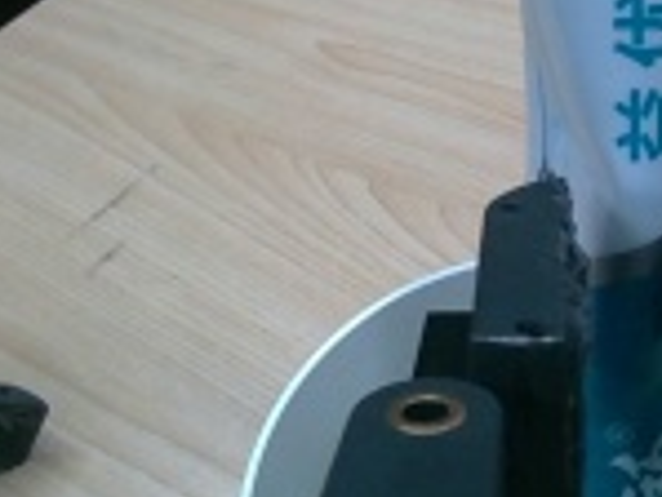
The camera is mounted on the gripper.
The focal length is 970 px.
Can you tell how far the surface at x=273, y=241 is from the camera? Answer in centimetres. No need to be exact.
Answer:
32 cm.
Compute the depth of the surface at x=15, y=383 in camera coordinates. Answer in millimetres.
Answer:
315 mm.
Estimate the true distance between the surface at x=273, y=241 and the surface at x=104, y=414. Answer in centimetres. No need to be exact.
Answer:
7 cm.
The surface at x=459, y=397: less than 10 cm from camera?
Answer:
Yes.
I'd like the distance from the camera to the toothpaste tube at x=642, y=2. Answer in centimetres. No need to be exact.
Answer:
7 cm.
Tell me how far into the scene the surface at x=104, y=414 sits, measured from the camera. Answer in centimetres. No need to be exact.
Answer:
30 cm.
